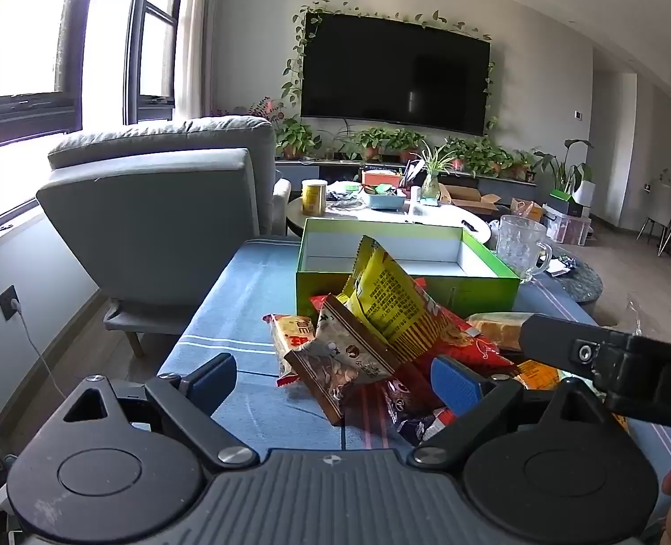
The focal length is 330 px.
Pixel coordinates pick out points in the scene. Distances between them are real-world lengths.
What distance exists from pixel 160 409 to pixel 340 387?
181 millimetres

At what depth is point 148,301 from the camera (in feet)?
2.92

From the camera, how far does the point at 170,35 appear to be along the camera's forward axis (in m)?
1.71

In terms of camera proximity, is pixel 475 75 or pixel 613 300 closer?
pixel 613 300

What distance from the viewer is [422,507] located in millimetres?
45

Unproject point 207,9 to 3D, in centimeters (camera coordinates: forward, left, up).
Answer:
(179.1, 95.4, 200.1)

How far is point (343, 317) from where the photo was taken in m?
0.24

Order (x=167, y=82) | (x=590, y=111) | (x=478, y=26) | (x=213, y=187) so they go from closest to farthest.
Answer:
(x=213, y=187) → (x=167, y=82) → (x=478, y=26) → (x=590, y=111)

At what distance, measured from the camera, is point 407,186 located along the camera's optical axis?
144.5cm

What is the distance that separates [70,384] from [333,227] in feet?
3.31

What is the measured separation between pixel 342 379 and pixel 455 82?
287.0 centimetres

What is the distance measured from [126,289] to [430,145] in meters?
2.52

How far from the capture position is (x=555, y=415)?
2.60 inches

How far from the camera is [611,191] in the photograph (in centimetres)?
307.1

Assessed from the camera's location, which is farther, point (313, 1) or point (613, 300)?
point (313, 1)

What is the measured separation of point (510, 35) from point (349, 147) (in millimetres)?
1946

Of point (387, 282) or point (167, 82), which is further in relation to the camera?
point (167, 82)

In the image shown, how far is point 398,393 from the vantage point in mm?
248

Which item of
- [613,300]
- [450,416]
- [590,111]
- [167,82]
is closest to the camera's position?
[450,416]

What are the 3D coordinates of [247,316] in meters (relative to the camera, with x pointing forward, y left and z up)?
(0.389, 0.105, -0.053)

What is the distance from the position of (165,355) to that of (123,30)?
1.77m

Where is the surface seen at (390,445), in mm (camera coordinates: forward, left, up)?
(234, -44, -135)

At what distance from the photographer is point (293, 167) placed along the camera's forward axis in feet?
7.88
